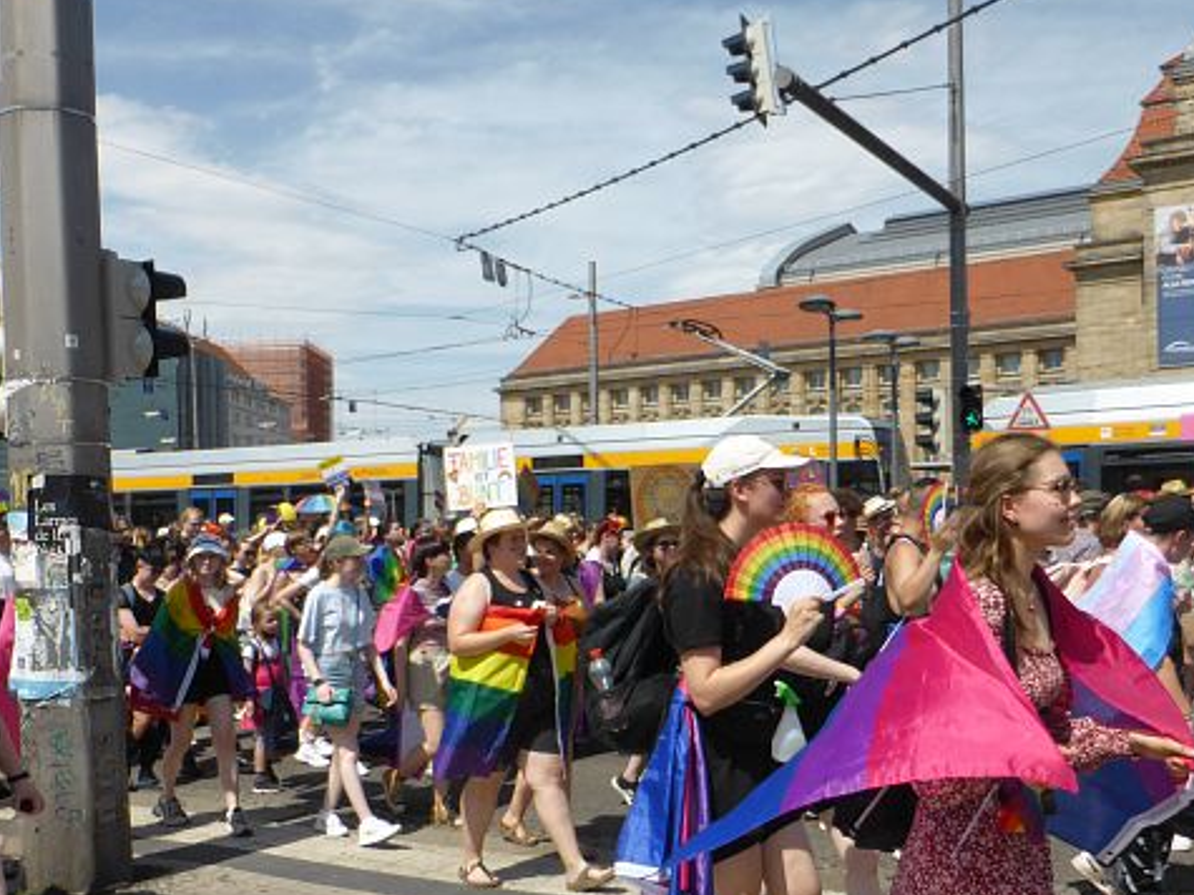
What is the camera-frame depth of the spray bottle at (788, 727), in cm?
342.0
